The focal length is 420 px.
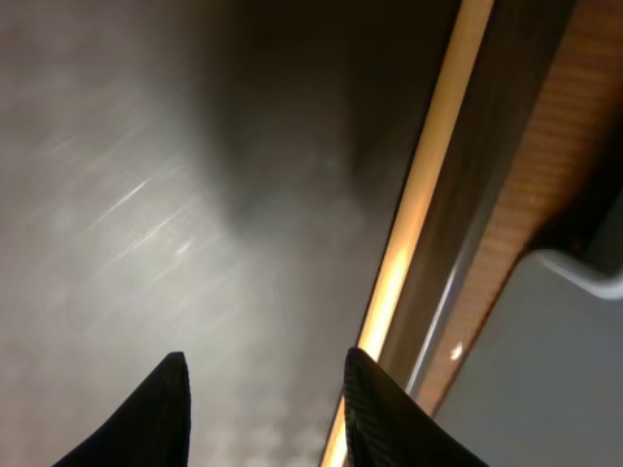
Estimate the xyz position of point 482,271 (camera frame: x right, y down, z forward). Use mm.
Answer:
(53, 12, 137)

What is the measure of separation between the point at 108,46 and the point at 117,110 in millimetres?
15

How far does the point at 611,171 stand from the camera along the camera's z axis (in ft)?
0.422

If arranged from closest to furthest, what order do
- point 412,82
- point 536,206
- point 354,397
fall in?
point 354,397, point 412,82, point 536,206

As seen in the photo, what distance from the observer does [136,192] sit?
0.112m

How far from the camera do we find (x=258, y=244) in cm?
12.3

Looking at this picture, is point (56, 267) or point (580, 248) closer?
point (56, 267)

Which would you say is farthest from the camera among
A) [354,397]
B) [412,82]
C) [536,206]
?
[536,206]

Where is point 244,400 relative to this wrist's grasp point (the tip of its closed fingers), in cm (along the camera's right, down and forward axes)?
(-1.4, 2.5, 5.4)

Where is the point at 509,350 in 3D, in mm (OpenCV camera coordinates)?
(64, 38, 144)

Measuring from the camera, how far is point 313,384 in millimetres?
149

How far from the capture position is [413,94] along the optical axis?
11.1cm

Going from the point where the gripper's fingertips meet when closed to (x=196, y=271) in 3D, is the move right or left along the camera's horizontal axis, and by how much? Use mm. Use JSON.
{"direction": "left", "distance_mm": 25}

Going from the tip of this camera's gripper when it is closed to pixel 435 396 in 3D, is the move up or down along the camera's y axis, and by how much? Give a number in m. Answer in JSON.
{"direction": "down", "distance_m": 0.026}

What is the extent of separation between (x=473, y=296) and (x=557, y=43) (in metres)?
0.075

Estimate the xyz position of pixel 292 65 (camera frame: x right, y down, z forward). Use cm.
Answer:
(-0.5, -4.2, 10.4)

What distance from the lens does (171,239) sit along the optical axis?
119 mm

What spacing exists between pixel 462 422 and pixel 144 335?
119 millimetres

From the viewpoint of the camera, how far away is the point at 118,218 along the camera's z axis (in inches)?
4.48

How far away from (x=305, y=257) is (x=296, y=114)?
0.042 meters

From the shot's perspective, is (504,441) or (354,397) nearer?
(354,397)

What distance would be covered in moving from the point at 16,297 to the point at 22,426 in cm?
5.6

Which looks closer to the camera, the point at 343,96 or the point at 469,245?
the point at 343,96

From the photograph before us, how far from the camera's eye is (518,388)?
5.49 inches

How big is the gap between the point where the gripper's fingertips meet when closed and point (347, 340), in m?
0.053

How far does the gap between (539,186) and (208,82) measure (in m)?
0.097

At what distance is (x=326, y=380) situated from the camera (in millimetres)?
149
